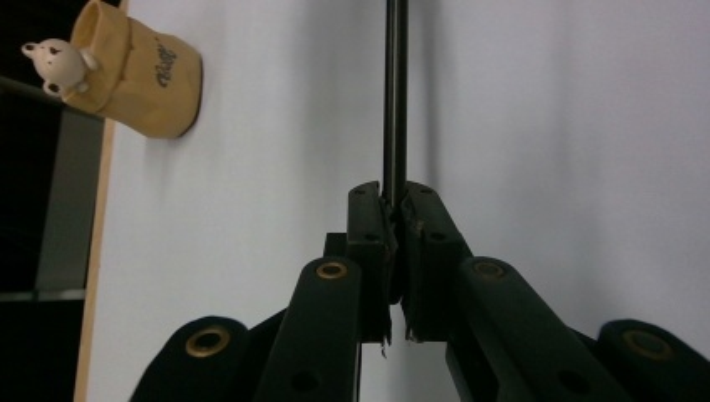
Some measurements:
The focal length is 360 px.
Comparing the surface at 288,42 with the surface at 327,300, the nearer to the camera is the surface at 327,300.
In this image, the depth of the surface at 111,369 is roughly 32.4 centimeters.
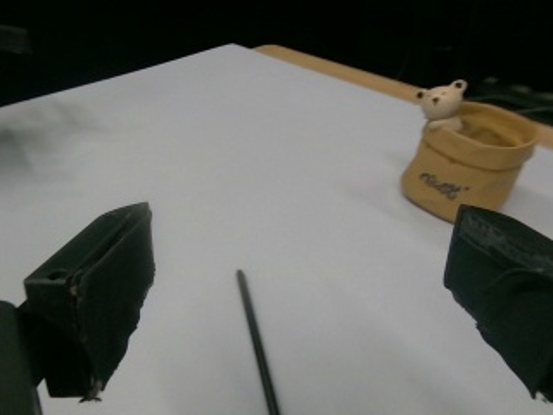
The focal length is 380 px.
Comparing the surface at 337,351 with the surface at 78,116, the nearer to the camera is the surface at 337,351.
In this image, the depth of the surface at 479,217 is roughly 8.3 centimeters.
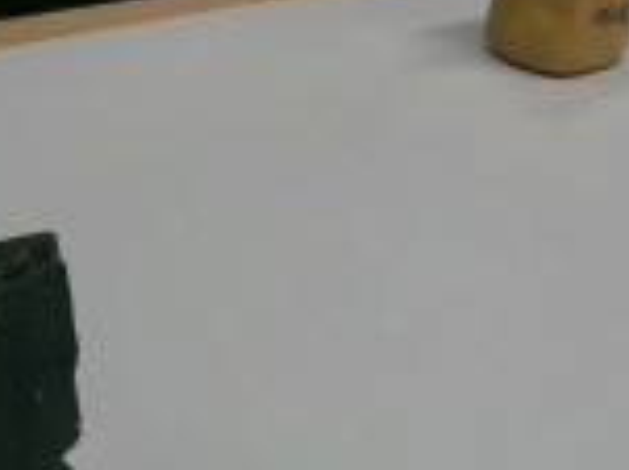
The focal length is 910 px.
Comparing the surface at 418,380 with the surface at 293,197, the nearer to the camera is the surface at 418,380.
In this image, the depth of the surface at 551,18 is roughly 45.5 centimeters.
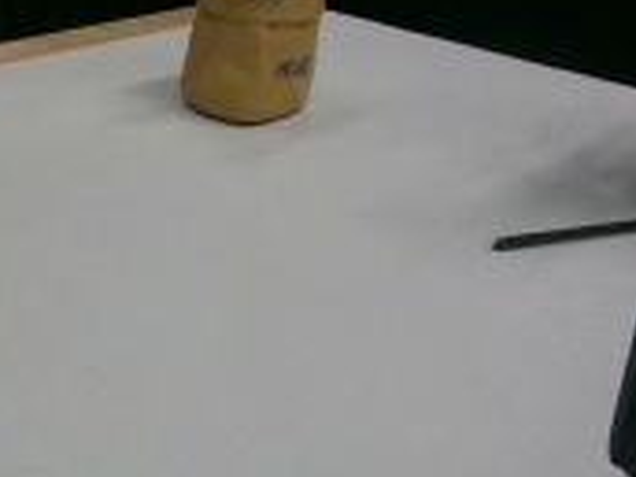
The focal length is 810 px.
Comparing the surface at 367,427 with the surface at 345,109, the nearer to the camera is the surface at 367,427.
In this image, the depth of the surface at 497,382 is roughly 29.8 centimeters.
